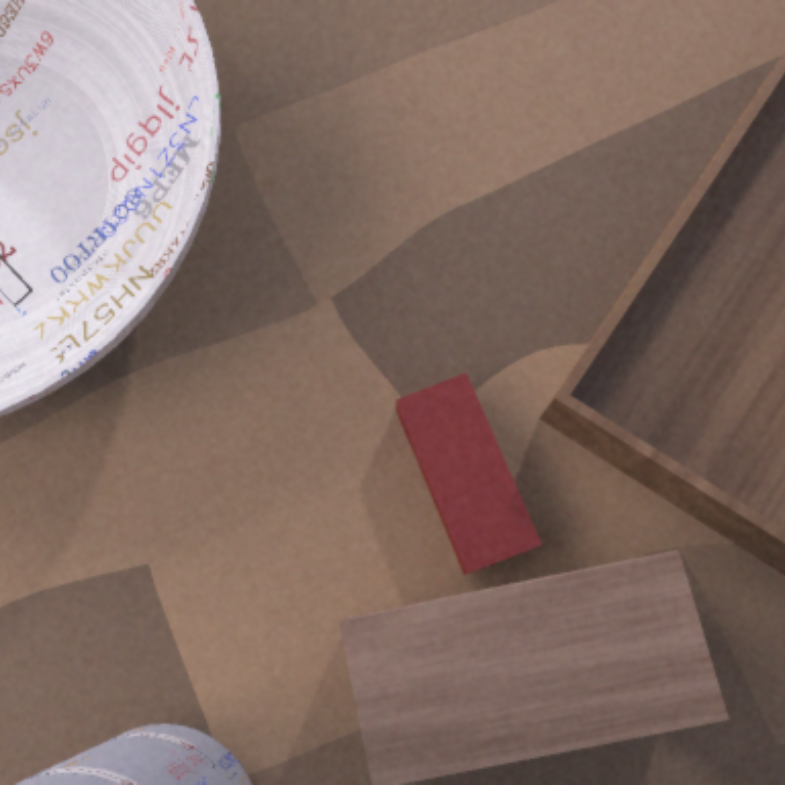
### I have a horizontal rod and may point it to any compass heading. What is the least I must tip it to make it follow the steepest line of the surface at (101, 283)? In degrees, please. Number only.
28

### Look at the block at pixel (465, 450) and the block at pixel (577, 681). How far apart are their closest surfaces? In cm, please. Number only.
0.5

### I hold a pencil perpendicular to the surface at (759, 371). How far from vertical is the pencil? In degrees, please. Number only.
0

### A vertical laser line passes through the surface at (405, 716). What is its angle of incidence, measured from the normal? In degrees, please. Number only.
0

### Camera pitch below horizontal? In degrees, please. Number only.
77

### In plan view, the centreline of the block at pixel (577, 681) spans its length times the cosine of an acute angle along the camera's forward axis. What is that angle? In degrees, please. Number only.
78

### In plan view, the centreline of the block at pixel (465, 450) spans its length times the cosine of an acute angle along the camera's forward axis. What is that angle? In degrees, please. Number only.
21

